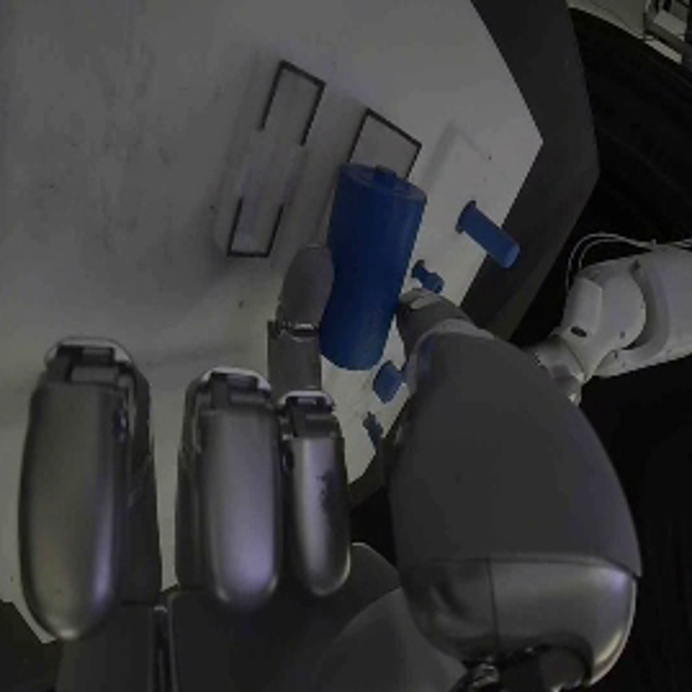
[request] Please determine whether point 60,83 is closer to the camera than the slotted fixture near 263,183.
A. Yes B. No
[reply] A
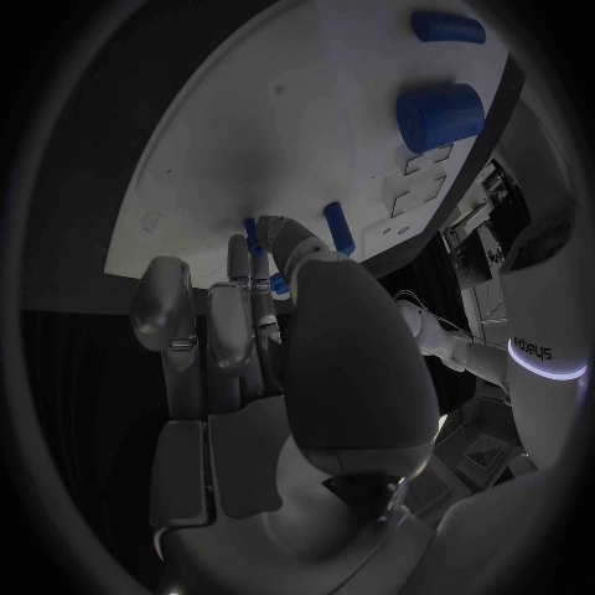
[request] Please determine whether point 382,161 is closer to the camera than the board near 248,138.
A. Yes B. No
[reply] B
